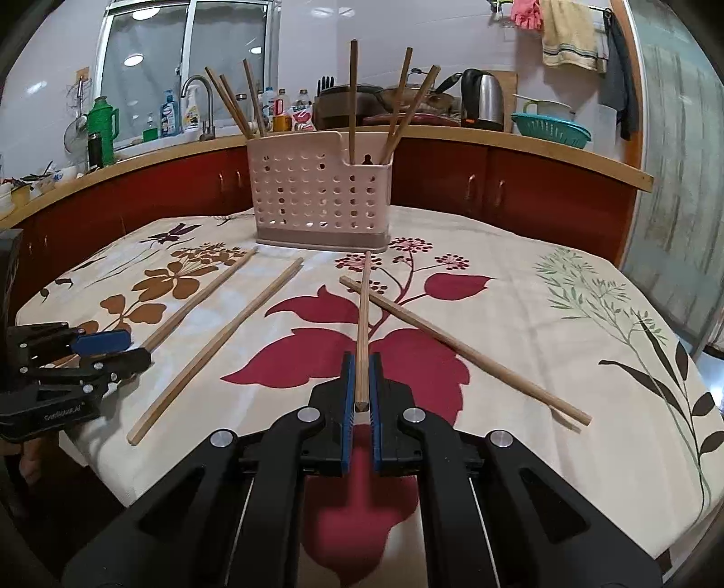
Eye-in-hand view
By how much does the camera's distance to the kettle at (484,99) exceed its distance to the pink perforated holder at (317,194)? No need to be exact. 33 centimeters, approximately.
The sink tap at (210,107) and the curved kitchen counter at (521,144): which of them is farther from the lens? It would be the sink tap.
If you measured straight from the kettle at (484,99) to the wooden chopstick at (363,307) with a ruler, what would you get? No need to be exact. Straight line: 82 centimeters.
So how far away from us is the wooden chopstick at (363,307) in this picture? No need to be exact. It's roughly 22 centimeters from the lens.
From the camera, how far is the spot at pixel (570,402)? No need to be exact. 14 centimeters, roughly.
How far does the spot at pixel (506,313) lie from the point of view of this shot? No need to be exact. 23 centimeters.
